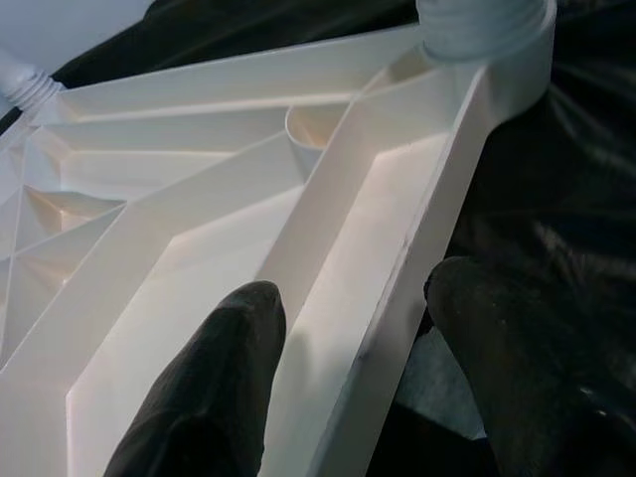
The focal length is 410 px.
1. I want the one farther from the camera, pixel [376, 337] or pixel [357, 137]. Use a full sentence.
Between pixel [376, 337] and pixel [357, 137], the one lying at greater depth is pixel [357, 137].
2. Tell me if pixel [493, 69] is farther away than pixel [195, 158]. Reply YES or NO.
NO.
3. Say the depth of pixel [465, 345]. Use a full sentence.
Relative to the camera, pixel [465, 345] sits at a depth of 8.3 cm.
4. is pixel [579, 144] nearer to camera compared to pixel [384, 118]
Reply YES or NO.
YES.
5. Work out how far pixel [493, 69] is from pixel [357, 137]. Use a full sentence.
Pixel [493, 69] and pixel [357, 137] are 6.3 cm apart.
6. What distance is there between pixel [376, 337] and pixel [195, 158]? Use a full sentence.
In the real scene, pixel [376, 337] and pixel [195, 158] are separated by 20.0 cm, point to point.
7. What's the as-the-crow-flies distance from pixel [465, 345] to pixel [579, 144]? Use a full sentence.
Between pixel [465, 345] and pixel [579, 144], the distance is 10.8 cm.
